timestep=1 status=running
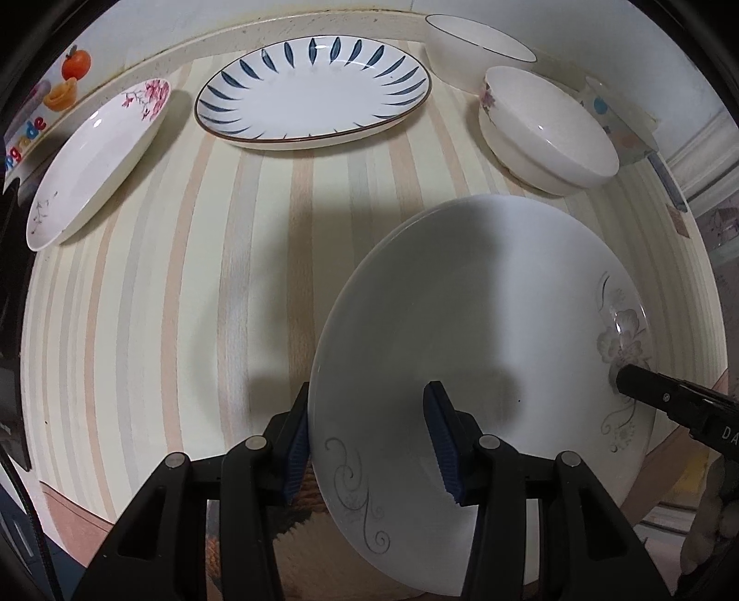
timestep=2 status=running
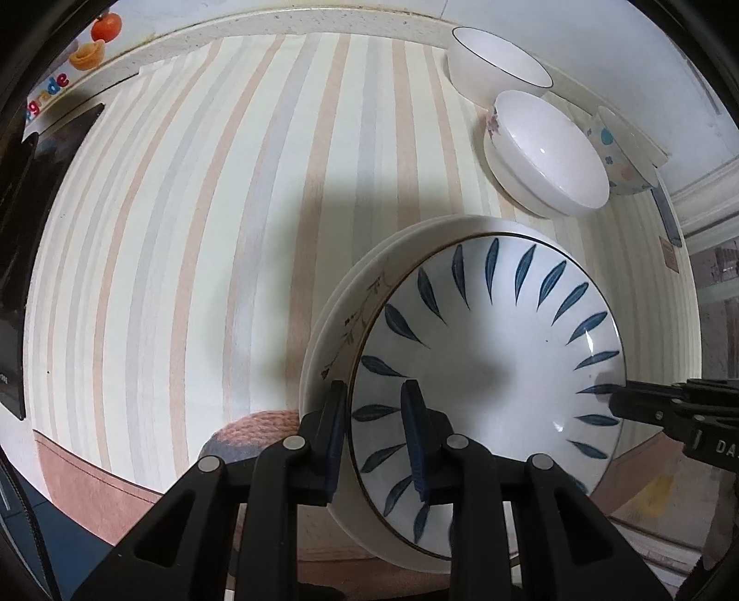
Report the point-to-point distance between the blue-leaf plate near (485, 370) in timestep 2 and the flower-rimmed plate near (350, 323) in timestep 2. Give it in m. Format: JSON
{"answer_m": 0.085}
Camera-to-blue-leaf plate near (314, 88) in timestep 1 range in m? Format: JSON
{"answer_m": 0.218}
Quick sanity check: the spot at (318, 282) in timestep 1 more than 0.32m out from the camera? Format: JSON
{"answer": false}
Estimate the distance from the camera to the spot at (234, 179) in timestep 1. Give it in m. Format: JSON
{"answer_m": 0.183}
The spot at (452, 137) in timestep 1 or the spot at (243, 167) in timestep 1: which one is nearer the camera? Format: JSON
{"answer": "spot at (243, 167) in timestep 1"}
